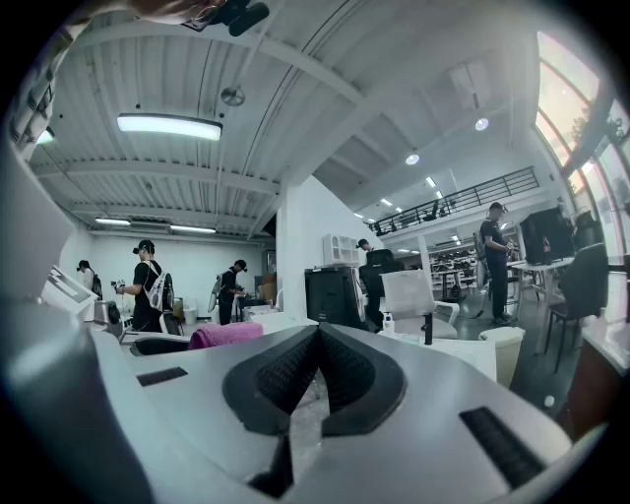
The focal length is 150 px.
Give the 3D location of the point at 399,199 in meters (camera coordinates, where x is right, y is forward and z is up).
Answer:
(4.110, 6.564, 2.578)

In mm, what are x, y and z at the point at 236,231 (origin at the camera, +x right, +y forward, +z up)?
(-2526, 4424, 634)

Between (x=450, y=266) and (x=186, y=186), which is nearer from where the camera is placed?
(x=186, y=186)

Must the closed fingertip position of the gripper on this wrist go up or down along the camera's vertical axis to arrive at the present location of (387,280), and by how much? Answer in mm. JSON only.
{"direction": "down", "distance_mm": 222}

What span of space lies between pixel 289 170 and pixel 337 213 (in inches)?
89.02

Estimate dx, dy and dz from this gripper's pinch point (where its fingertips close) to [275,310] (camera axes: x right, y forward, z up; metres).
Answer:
(-0.569, 1.891, -0.786)

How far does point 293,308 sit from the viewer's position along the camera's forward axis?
183.9cm

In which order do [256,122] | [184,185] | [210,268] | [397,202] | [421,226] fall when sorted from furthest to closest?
[397,202]
[421,226]
[210,268]
[184,185]
[256,122]

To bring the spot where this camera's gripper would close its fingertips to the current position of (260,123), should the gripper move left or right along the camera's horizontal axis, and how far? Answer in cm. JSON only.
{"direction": "left", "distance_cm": 63.1}

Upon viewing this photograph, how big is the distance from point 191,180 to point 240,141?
1340 mm

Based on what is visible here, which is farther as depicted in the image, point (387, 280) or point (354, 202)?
point (354, 202)

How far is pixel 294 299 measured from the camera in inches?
73.76

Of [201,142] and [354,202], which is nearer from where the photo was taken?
[201,142]

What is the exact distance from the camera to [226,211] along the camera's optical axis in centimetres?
332.4

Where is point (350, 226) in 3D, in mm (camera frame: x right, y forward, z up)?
(1055, 4360, 741)

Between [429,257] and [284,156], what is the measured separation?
20.792ft

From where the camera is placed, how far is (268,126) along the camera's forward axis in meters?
1.404

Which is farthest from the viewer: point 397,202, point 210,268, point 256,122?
point 397,202

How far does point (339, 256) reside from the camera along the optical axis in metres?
3.464

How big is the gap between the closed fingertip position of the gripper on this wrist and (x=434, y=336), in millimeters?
1102

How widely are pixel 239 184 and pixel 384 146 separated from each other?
19.319 ft

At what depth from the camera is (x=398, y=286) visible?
1.290 metres

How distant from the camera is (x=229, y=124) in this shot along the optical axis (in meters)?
1.259

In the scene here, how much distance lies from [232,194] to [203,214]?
122.6 cm

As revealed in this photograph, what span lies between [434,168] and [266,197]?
674.2 centimetres

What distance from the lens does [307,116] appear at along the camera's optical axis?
1.331 meters

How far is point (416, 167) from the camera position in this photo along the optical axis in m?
5.269
